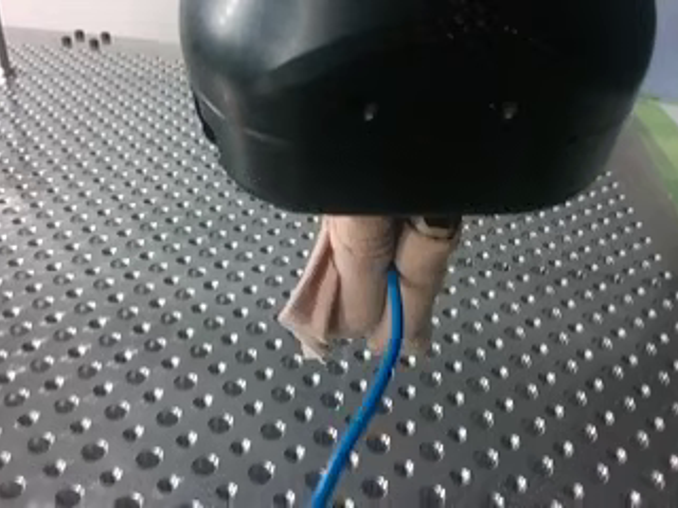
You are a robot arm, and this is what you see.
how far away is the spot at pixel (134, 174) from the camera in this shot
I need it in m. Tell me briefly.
Measured from the camera, the spot at pixel (134, 174) is 0.425 m away.
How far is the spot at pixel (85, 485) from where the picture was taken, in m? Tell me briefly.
From the lens, the spot at pixel (85, 485) is about 0.215 m away.
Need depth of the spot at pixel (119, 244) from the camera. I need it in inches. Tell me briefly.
Looking through the camera, the spot at pixel (119, 244) is about 13.7 in away.
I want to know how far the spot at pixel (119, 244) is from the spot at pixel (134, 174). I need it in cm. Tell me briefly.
The spot at pixel (119, 244) and the spot at pixel (134, 174) are 9.1 cm apart.
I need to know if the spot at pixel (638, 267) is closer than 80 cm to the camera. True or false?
true
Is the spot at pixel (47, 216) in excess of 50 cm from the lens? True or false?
false
